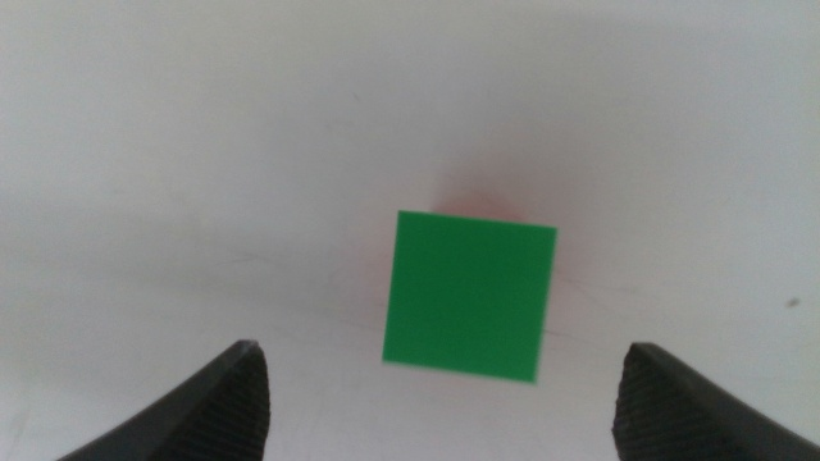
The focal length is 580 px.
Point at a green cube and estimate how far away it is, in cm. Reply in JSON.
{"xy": [470, 297], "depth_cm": 18.2}
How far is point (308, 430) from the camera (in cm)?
29.2
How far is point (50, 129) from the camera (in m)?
0.300
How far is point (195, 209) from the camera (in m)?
0.293
